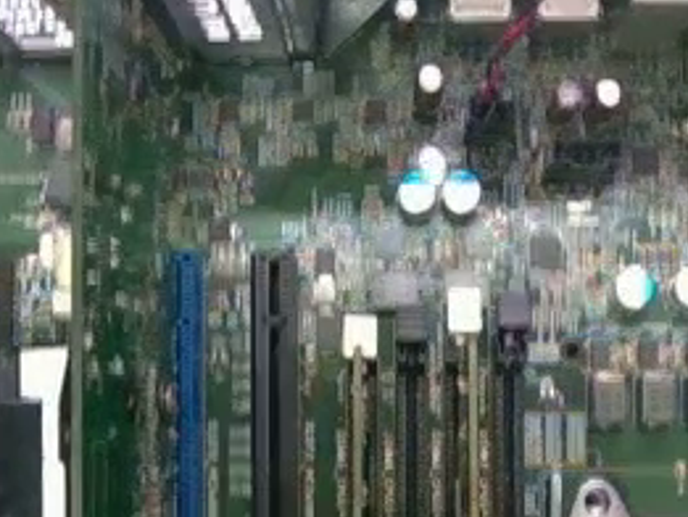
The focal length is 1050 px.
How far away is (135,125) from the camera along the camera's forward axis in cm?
18.8

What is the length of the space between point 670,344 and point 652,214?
28 millimetres

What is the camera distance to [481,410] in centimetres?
21.7

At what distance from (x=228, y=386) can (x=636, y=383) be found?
0.285 feet

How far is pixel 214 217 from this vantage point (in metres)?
0.231

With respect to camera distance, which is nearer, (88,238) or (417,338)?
(88,238)

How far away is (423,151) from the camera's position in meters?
0.230

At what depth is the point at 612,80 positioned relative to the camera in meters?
0.229

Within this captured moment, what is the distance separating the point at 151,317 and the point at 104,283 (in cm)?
2.9

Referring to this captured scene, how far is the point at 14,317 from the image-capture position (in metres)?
0.228

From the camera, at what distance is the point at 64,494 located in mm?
154

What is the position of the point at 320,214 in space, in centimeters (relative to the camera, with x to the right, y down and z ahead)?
(-0.5, -0.9, 22.9)

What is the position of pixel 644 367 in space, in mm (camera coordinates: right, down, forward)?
(64, 23, 218)

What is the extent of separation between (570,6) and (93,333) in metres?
0.119

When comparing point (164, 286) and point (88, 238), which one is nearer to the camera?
point (88, 238)

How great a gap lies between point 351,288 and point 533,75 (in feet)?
0.199

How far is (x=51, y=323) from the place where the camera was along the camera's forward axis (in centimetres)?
22.7

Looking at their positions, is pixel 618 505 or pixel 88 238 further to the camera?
pixel 618 505

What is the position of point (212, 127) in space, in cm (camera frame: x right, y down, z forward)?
(-2.8, -2.8, 23.4)

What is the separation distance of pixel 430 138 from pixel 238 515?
0.091 meters

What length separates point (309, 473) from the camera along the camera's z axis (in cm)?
21.9
